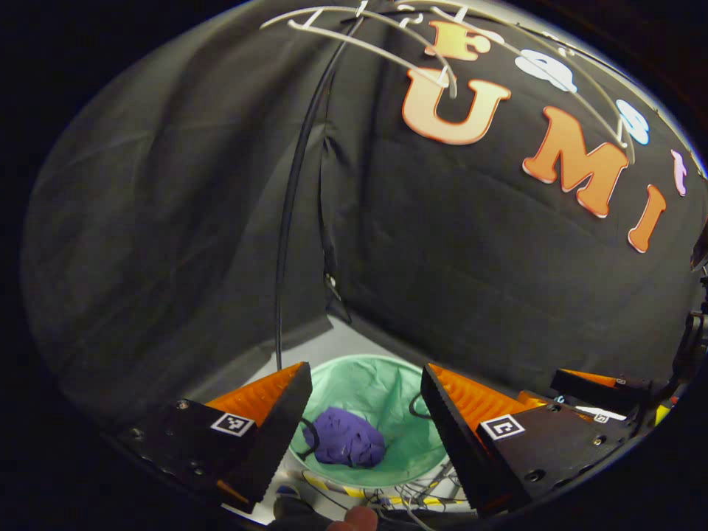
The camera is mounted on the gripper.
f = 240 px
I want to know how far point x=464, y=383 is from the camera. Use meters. I'd say 0.109 meters.
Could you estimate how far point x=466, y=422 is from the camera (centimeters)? It's 7.2 centimeters away.
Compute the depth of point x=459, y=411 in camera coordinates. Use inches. 3.2 inches or so.
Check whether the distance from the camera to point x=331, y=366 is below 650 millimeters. yes
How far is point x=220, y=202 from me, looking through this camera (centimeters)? 52.5 centimeters from the camera.
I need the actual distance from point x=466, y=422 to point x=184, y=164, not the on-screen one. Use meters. The distance is about 0.648 meters.
